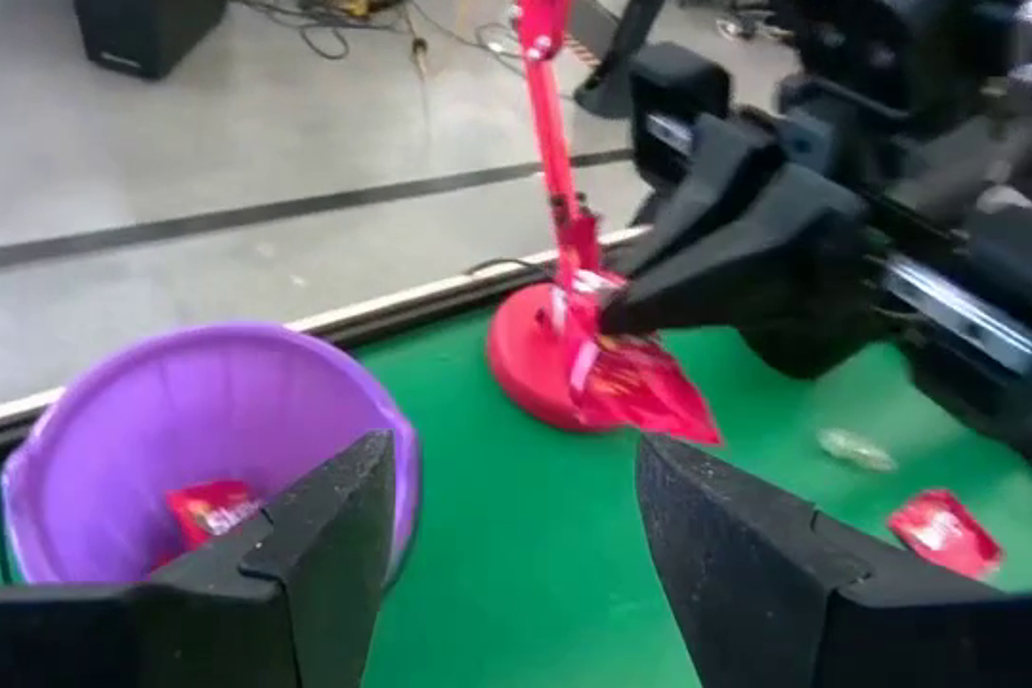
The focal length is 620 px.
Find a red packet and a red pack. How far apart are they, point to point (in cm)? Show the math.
Red packet: pixel (935, 524), depth ≈ 52.6 cm
Red pack: pixel (213, 505), depth ≈ 33.8 cm
Difference in the image plane ≈ 54.7 cm
Depth difference = 52.6 - 33.8 = 18.8 cm
Distance = √(difference in the image plane² + depth difference²) = √(54.7² + 18.8²) = 57.8 cm
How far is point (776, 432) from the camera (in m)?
0.559
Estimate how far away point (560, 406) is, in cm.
49.1
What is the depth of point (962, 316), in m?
0.170
